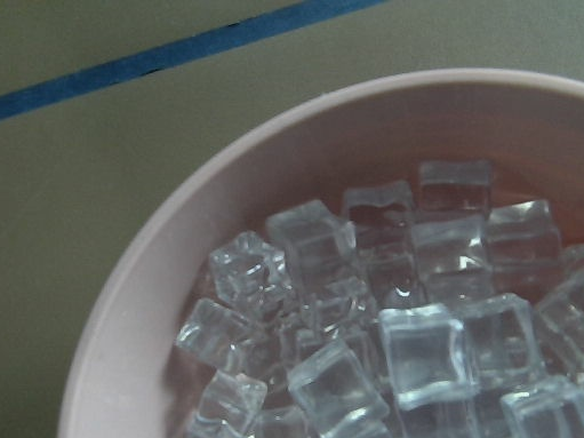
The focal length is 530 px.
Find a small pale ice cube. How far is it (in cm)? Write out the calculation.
Location: (214, 328)
Edges: (203, 361), (227, 309)
Span in the image = √((227 − 203)² + (361 − 309)²) = 57 px
Real span ≈ 1.9 cm
Distance from the camera = focal length × real span / span in the image = 530 × 1.9 / 57 = 17.7 cm
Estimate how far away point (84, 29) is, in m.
0.228
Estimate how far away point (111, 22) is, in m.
0.227
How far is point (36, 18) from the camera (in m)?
0.228
